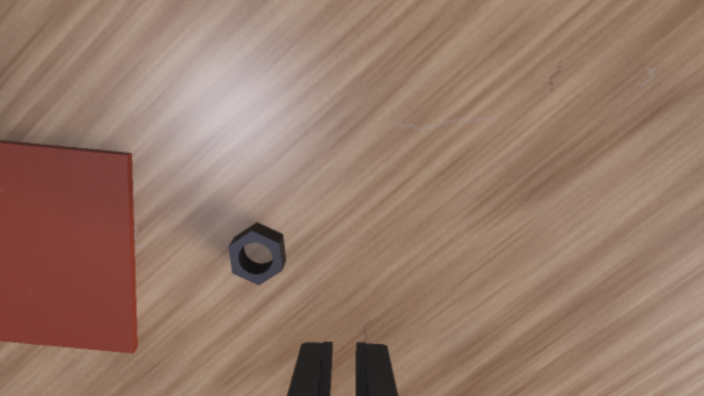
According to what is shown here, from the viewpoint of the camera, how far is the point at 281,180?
5.28 inches

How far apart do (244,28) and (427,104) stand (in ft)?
0.152

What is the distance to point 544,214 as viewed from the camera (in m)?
0.135

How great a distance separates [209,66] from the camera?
0.414 feet

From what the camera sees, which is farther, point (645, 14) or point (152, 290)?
point (152, 290)

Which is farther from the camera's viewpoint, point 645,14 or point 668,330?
point 668,330

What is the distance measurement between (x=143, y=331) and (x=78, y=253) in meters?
0.028

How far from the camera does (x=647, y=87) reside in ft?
0.409

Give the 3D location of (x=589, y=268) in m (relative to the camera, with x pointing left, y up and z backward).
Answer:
(-0.062, -0.018, -0.139)

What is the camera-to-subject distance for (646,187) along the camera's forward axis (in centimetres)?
13.2

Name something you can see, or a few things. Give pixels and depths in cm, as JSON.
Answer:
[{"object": "tile", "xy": [61, 247], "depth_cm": 13.8}, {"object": "nut", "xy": [251, 266], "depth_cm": 13.8}]

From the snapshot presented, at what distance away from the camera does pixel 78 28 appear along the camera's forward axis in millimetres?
125

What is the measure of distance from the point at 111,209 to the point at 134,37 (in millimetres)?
43

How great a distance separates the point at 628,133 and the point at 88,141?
0.132 metres

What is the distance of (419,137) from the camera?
0.426 feet

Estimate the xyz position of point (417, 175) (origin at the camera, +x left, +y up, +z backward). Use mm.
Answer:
(-16, 6, -133)

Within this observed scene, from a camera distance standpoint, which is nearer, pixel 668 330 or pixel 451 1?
pixel 451 1

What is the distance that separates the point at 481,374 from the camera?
0.490 ft
